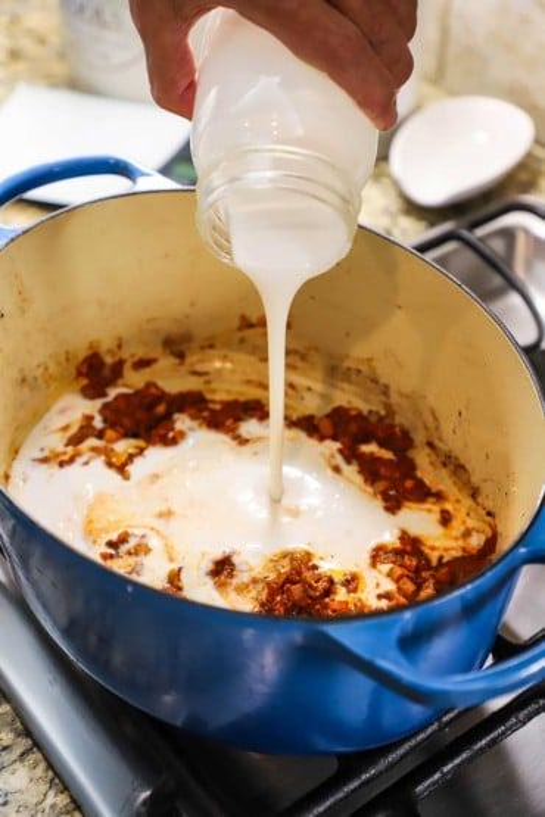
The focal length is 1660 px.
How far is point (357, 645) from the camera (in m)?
0.646
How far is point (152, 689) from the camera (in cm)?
71.1
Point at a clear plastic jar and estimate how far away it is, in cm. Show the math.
Pixel: (274, 153)
Endpoints: (233, 12), (310, 274)
Span in the image = √((310 − 233)² + (274 − 12)²) = 273 px
Physical span ≈ 12.5 cm
Distance = focal length × physical span / span in the image = 1660 × 12.5 / 273 = 76.0 cm
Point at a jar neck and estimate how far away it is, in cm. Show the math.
Pixel: (265, 178)
Endpoints: (198, 197), (351, 178)
Span in the image = √((351 − 198)² + (197 − 178)²) = 154 px
Physical span ≈ 7.0 cm
Distance = focal length × physical span / span in the image = 1660 × 7.0 / 154 = 75.5 cm
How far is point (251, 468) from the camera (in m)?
0.946
